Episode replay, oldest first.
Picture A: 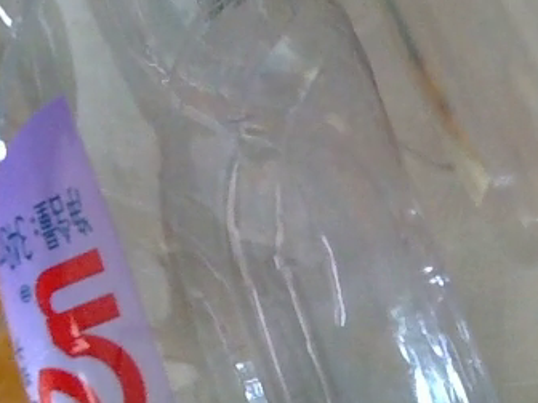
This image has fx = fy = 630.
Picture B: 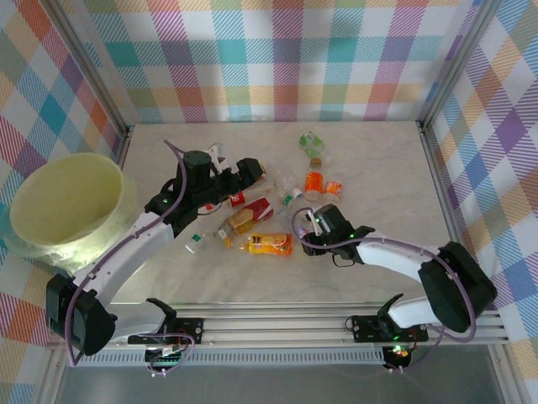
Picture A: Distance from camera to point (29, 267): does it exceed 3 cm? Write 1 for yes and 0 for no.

1

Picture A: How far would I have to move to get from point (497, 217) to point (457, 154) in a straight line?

approx 1.5 cm

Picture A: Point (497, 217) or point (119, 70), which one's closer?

I'd say point (497, 217).

